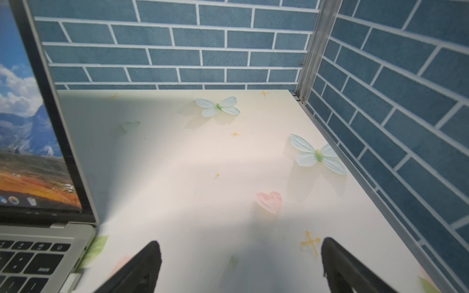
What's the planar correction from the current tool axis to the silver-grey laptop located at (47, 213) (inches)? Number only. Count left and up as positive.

8, -2

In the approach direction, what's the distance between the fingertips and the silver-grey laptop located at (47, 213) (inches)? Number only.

3

